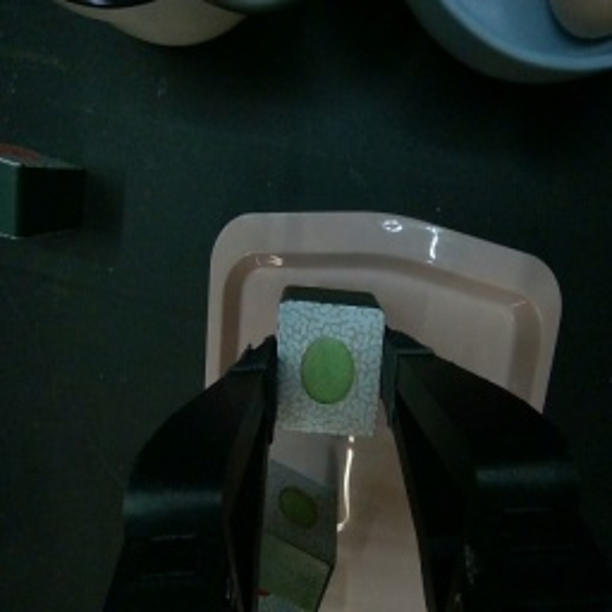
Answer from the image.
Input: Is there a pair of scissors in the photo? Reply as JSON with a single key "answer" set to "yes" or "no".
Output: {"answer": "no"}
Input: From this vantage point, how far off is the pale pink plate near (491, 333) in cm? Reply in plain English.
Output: Roughly 16.4 cm from the viewpoint.
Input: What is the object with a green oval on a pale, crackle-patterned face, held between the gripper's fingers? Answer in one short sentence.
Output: It is a small block.
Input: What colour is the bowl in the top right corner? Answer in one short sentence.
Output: The bowl is blue.
